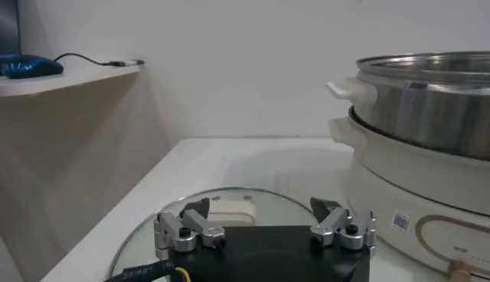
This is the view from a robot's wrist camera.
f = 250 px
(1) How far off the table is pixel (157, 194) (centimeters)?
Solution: Approx. 0.0 centimeters
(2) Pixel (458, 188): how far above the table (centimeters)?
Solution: Approx. 10.9 centimeters
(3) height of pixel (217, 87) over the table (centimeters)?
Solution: Approx. 14.6 centimeters
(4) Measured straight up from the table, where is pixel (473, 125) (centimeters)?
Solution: Approx. 17.1 centimeters
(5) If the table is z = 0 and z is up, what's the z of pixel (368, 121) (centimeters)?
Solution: Approx. 15.1 centimeters
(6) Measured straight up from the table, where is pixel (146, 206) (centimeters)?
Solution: Approx. 0.0 centimeters
